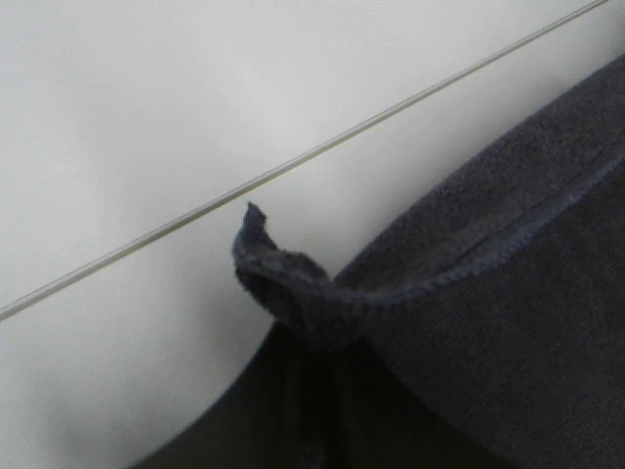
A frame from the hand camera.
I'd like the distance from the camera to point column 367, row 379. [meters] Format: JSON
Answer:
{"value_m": 0.083}
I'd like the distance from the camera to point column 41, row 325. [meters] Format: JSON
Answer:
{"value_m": 0.180}
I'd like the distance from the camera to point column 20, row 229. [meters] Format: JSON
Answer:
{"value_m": 0.194}
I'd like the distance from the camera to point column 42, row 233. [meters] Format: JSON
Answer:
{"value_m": 0.194}
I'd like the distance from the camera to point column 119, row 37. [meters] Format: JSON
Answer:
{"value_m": 0.235}
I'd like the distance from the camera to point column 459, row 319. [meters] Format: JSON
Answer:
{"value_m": 0.193}
